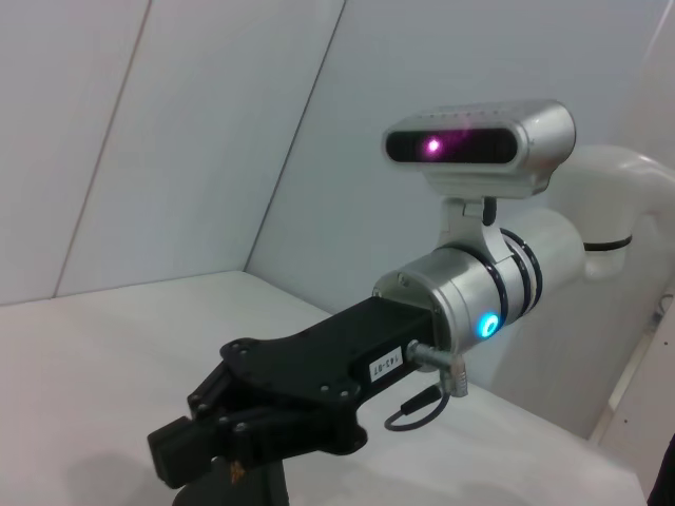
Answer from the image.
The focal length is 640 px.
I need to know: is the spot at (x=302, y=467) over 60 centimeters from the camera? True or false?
false
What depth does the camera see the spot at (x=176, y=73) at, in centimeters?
I'd estimate 60 centimeters.
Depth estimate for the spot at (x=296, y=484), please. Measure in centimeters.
The spot at (x=296, y=484) sits about 46 centimeters away.
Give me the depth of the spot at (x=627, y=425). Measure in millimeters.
It's roughly 1780 millimeters from the lens.
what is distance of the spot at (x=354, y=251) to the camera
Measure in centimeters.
89 centimeters.
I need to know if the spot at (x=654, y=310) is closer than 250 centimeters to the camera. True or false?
true
